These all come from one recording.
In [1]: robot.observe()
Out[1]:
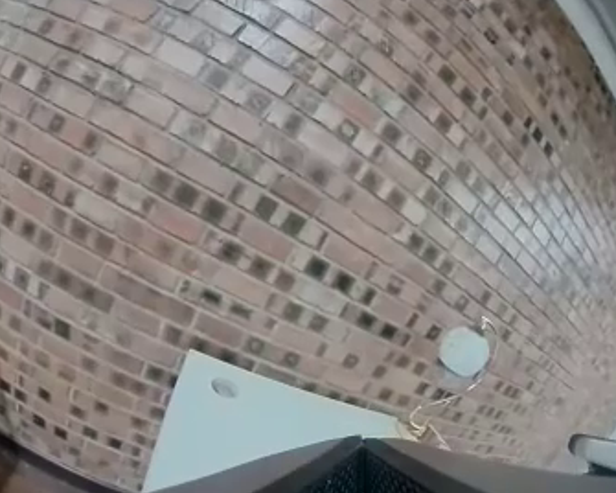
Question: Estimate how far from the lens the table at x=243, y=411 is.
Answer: That's 0.477 m.

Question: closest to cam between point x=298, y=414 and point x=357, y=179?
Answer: Point x=298, y=414.

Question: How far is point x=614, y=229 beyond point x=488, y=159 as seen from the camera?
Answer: 0.160 m farther.

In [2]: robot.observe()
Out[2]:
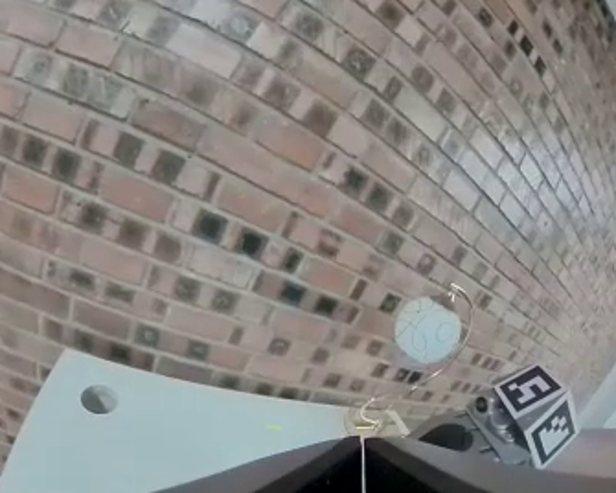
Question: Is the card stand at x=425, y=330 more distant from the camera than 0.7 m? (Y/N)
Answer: N.

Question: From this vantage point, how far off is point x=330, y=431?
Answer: Around 0.524 m.

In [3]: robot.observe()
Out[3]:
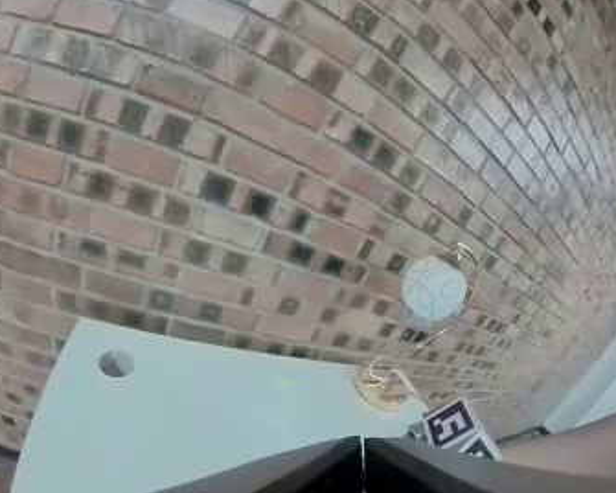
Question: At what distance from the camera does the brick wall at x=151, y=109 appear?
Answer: 0.409 m from the camera.

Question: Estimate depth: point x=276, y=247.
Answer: 0.545 m or so.

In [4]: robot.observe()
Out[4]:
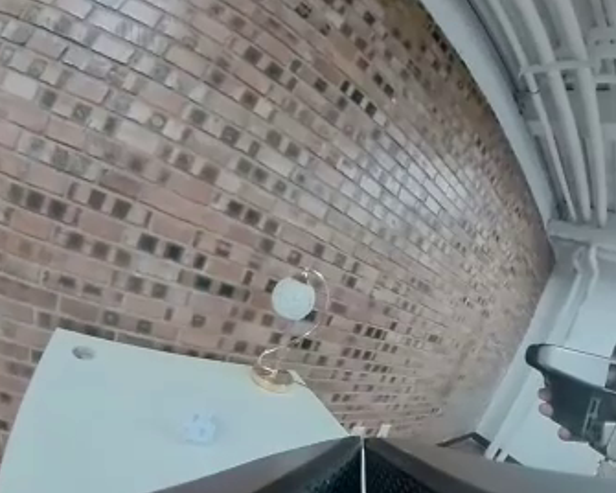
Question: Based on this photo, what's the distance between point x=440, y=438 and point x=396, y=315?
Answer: 1.791 m

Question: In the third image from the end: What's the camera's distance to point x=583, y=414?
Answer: Depth: 1.611 m.

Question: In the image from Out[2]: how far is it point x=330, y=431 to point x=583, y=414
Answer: About 3.175 m, straight-line.

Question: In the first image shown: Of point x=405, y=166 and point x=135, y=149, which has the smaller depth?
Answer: Point x=135, y=149 is the nearer one.

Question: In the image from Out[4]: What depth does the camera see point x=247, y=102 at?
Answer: Approximately 0.805 m.

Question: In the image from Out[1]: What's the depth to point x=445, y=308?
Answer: Roughly 0.731 m.

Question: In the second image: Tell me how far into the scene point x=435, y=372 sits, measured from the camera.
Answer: The depth is 0.725 m.

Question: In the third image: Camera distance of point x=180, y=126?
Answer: Maybe 0.430 m.

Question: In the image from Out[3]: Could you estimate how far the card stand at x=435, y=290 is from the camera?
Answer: 0.496 m, roughly.

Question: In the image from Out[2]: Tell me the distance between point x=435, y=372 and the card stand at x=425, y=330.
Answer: I'd say 0.373 m.

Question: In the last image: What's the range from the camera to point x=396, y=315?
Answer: 1.287 m or so.

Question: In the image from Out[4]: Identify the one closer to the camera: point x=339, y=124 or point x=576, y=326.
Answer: Point x=339, y=124 sits closer.

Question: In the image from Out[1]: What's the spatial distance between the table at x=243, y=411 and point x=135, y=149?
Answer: It's about 0.580 m.

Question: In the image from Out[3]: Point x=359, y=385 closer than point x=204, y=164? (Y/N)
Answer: N.

